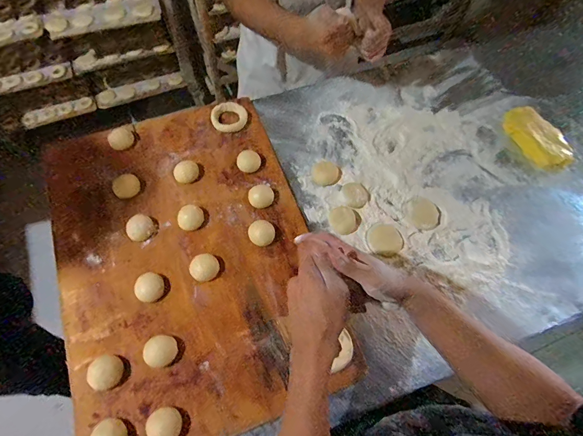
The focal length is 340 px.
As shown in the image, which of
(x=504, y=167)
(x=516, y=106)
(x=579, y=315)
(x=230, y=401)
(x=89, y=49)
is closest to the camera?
(x=230, y=401)

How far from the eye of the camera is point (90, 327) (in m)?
0.534

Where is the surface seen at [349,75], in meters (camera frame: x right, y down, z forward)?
(0.137, -0.335, 0.787)

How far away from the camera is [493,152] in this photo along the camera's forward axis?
2.327 ft

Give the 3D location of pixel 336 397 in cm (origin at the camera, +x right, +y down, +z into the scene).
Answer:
(6.8, 26.8, 50.2)

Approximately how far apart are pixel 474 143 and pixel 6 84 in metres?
1.776

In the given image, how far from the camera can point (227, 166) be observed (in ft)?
2.183

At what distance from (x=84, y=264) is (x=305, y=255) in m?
0.399

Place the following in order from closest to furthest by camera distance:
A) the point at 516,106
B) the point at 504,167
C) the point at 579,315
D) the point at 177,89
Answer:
the point at 579,315 < the point at 504,167 < the point at 516,106 < the point at 177,89

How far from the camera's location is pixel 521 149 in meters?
0.702

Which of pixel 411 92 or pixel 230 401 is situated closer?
pixel 230 401

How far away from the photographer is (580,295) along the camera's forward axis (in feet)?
1.877

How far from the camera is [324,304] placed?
0.390 metres

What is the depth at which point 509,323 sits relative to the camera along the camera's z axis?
0.554m

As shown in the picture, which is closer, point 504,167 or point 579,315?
point 579,315

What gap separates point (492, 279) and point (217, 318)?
47.5 centimetres

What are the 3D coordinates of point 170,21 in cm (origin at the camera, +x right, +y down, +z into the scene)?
(-51.7, -83.8, 142.9)

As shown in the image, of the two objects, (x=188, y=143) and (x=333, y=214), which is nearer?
(x=333, y=214)

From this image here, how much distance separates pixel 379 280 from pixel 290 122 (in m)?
0.443

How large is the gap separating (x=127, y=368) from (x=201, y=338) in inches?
4.52

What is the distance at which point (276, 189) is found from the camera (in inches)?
25.40

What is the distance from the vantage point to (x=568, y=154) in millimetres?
680

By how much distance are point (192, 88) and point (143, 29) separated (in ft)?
1.176
